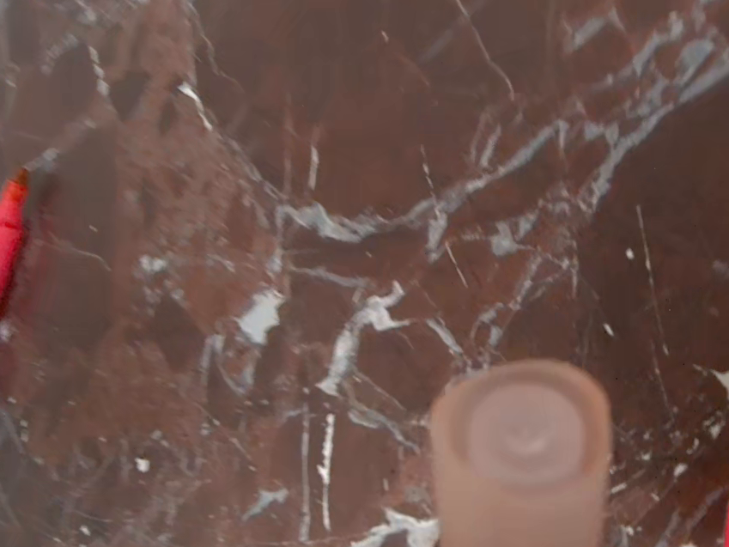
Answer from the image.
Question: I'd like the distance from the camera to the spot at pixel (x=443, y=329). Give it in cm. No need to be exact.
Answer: about 17 centimetres

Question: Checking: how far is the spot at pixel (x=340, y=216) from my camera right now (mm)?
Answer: about 200 millimetres

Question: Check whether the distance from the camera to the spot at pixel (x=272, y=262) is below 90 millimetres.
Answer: no

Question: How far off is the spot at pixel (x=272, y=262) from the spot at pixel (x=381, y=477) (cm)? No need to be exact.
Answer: about 8 centimetres

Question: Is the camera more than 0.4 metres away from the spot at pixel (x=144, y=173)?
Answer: no

